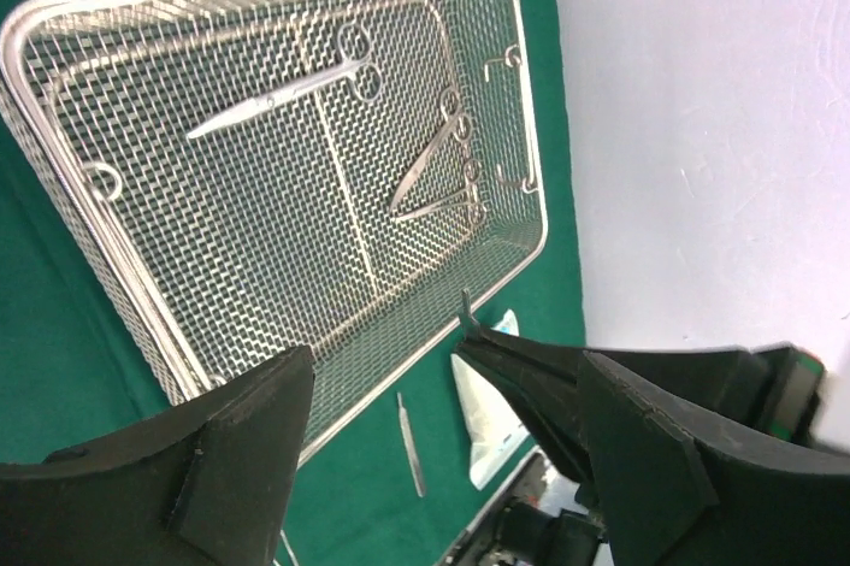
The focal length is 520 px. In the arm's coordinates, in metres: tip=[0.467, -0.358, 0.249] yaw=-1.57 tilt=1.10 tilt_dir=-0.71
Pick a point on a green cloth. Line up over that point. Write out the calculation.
Green cloth: pixel (48, 379)
Spot straight below the gripper: (133, 292)
Offset right in the picture ~ -0.040 m
Offset up in the picture ~ -0.040 m
Picture right, in the arm's axes = (cos(yaw), sin(yaw)) = (cos(-1.57), sin(-1.57)) = (0.001, -1.000)
Picture up, in the arm's axes = (-sin(yaw), cos(yaw)) = (1.000, 0.001)
Move = offset right * picture right + offset up * picture up = -0.040 * (0.001, -1.000) + (-0.040) * (1.000, 0.001) = (-0.040, 0.040) m
Target = tip + move = (0.467, -0.358) + (-0.040, 0.040) = (0.427, -0.318) m
Distance to move = sqrt((-0.040)**2 + 0.040**2) = 0.057 m
Lined up to begin with (within 0.02 m)? 0.057 >= 0.02, so no
